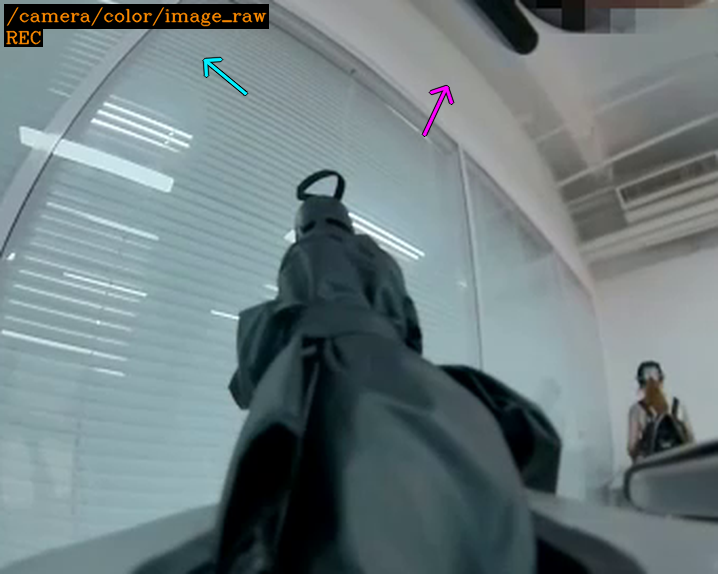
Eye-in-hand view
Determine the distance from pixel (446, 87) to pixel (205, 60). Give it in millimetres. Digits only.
1441

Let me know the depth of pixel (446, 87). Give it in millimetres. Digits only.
1670

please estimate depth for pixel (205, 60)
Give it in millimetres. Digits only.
664

